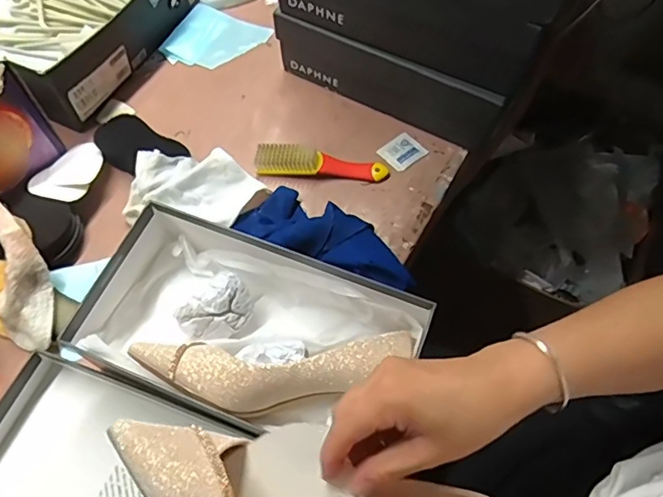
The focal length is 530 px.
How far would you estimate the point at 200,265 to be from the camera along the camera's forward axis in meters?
0.55

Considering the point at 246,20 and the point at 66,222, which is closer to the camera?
the point at 66,222

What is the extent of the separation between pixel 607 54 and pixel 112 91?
0.82 metres

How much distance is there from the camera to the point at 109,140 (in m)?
0.64

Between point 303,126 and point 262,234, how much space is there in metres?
0.18

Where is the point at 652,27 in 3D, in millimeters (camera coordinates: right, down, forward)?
(543, -376, 891)

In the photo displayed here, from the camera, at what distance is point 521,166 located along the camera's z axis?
101.4 centimetres

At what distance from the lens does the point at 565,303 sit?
861 millimetres

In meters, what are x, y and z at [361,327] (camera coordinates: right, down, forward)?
(0.031, 0.080, 0.529)

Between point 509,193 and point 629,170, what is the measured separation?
231mm

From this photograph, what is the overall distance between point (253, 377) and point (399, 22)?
1.275 ft

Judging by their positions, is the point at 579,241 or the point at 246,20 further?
the point at 579,241

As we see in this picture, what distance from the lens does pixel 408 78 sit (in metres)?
0.60

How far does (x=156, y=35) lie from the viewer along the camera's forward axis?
2.334ft

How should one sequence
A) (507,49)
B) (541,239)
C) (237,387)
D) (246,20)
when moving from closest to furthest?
(237,387)
(507,49)
(246,20)
(541,239)

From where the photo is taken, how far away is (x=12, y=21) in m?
0.75

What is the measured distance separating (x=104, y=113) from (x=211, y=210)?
21.2 centimetres

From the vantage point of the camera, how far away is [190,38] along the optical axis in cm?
72.3

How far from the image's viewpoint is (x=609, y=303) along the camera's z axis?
1.169 feet

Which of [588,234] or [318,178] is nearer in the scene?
[318,178]

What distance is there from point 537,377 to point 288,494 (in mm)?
180

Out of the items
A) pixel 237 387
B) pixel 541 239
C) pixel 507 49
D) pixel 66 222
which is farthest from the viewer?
pixel 541 239

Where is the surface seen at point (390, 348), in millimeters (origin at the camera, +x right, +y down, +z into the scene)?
(53, 90, 472)
